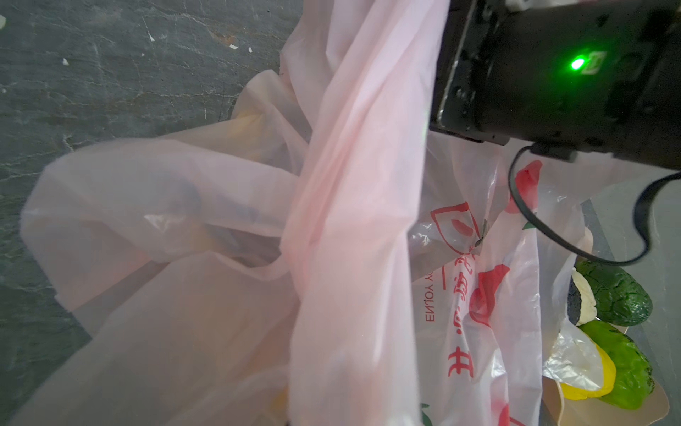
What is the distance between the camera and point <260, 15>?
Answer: around 23.8 centimetres
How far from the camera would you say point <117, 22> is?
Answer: around 16.9 centimetres
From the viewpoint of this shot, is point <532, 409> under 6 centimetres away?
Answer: no
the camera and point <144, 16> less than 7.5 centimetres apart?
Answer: no
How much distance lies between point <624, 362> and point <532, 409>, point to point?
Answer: around 19.8 centimetres
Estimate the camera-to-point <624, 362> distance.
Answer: around 23.1 centimetres
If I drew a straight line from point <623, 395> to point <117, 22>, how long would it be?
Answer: around 51.4 centimetres
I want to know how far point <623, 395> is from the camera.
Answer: around 22.2 centimetres
